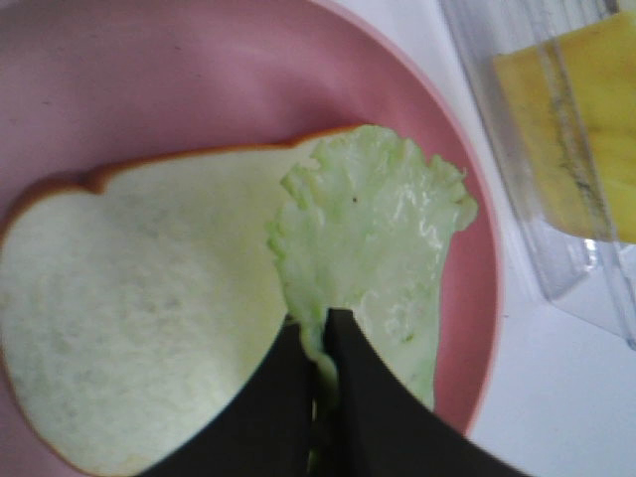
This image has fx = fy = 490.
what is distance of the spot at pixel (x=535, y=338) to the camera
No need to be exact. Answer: 0.25 m
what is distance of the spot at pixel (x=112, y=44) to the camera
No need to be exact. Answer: 0.15 m
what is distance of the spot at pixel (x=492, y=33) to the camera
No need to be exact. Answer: 0.22 m
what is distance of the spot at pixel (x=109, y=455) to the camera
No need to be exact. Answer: 0.15 m
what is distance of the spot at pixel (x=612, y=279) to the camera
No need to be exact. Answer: 0.20 m
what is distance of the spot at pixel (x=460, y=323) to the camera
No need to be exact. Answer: 0.20 m
